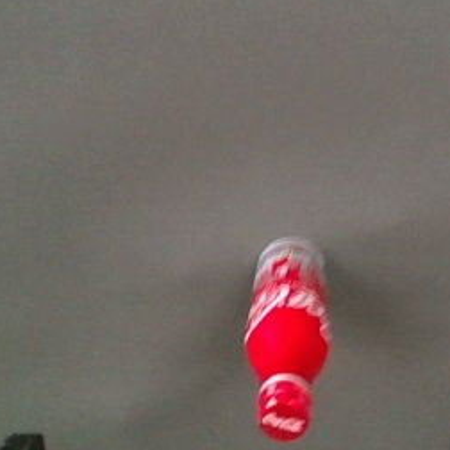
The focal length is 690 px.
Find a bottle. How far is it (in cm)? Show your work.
Pixel: (286, 329)
Opposite edges: (245, 339), (329, 339)
Size in the image = 329 - 245 = 84 px
Actual size ≈ 4.8 cm
Distance = focal length × actual size / size in the image = 690 × 4.8 / 84 = 39.4 cm
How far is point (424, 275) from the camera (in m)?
0.53
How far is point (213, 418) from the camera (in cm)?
56.7
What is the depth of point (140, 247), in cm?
51.7
